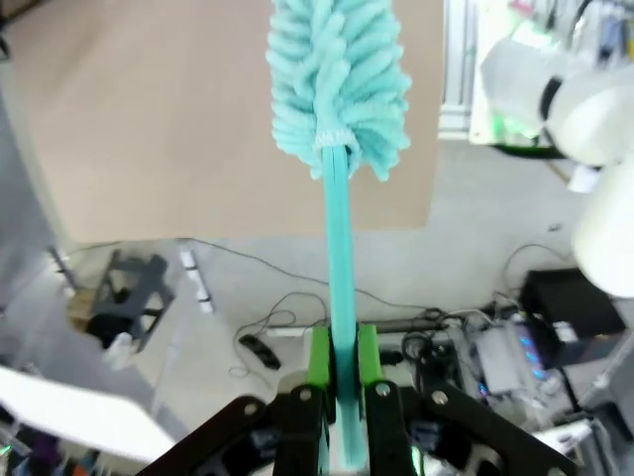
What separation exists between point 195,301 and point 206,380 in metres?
0.850

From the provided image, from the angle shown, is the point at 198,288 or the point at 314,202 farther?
the point at 198,288

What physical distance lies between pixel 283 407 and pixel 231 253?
1.634 m

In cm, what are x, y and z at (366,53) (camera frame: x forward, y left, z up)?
(12.5, -1.7, 7.4)

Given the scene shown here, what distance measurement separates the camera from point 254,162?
450 millimetres

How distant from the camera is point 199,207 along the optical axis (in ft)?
1.617

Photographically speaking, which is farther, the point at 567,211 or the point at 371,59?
the point at 567,211

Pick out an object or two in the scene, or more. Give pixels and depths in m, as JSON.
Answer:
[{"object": "teal fluffy duster", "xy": [337, 80], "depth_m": 0.123}]

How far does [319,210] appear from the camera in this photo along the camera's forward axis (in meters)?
0.493

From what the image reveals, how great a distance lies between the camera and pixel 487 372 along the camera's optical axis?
1663 millimetres

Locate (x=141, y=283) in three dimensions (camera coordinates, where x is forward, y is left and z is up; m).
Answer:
(1.603, 0.886, -0.189)

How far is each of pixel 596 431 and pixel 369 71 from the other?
2080mm

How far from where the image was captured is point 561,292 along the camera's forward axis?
1.590 meters

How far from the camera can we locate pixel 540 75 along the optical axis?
1.149ft

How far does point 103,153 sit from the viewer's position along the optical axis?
1.432ft

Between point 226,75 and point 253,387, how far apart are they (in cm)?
240.2

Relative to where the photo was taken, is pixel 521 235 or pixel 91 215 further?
pixel 521 235

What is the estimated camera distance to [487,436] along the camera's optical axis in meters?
0.080
